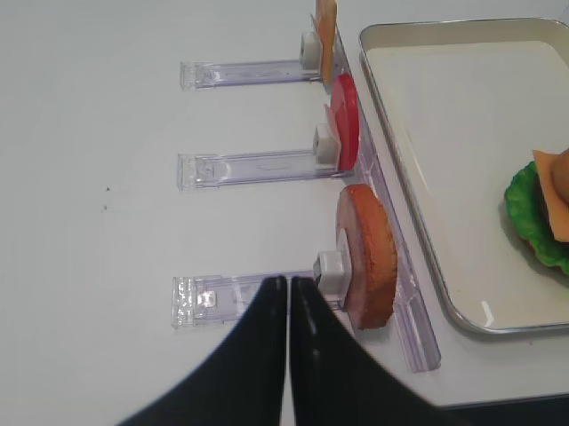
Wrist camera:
Q1. Say how far the spot at x=250, y=106 is from the spot at x=190, y=348. Measure in meters.
A1. roughly 0.260 metres

Q2. am i right that the spot at x=250, y=106 is further from camera than the spot at x=190, y=348
Write 1 for yes and 0 for no.
A2. 1

Q3. How far is the spot at x=137, y=39 from me, looking through this camera, in meters?
A3. roughly 0.544 metres

